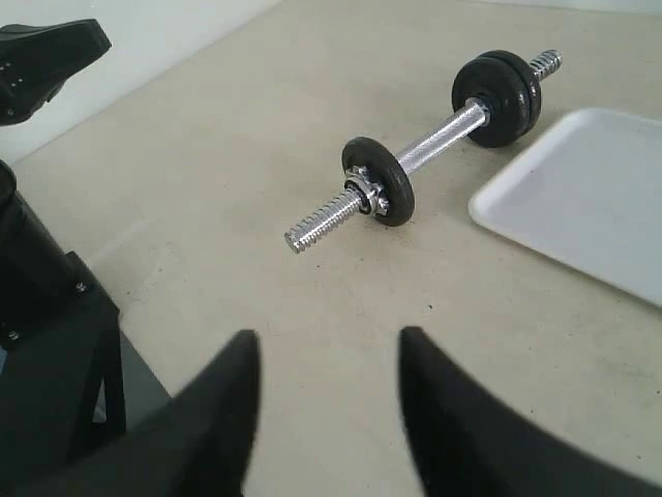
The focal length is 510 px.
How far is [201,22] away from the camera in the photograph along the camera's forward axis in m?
0.991

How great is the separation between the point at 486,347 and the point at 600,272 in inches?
4.07

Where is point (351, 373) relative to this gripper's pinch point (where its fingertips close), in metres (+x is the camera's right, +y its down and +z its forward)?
(0.015, 0.078, 0.271)

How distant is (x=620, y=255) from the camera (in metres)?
0.398

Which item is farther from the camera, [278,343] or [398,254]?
[398,254]

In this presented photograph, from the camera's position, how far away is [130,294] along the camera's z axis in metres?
0.531

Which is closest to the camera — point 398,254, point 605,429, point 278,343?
point 605,429

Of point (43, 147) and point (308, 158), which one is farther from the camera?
point (43, 147)

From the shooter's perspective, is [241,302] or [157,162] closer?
[241,302]

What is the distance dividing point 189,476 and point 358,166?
413 mm

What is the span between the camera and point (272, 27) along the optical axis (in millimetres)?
986

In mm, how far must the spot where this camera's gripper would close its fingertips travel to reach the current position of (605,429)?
270

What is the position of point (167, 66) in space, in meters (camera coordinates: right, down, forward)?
(-0.310, -0.307, 0.983)

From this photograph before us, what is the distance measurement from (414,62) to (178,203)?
37.8 centimetres

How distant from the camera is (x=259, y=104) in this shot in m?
0.766

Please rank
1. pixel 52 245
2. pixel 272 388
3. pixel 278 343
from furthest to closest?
1. pixel 52 245
2. pixel 278 343
3. pixel 272 388

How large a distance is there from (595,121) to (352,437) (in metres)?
0.391

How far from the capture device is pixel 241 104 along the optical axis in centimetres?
78.3

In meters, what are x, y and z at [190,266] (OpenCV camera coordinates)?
(-0.145, 0.041, 0.536)

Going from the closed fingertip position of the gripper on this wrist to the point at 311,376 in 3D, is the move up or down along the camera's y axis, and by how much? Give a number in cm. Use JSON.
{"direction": "down", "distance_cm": 8.2}

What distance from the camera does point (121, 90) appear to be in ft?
3.117

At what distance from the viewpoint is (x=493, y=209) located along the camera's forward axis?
47.1cm

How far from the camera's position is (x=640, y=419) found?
31.1 centimetres

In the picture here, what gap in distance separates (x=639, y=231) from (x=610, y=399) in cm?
15.1

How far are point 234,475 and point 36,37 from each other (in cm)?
37.1

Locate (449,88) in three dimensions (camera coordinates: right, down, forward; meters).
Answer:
(0.152, -0.175, 0.646)

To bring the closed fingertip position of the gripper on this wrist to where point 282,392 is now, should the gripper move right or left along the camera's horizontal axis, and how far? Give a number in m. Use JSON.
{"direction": "left", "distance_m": 0.037}
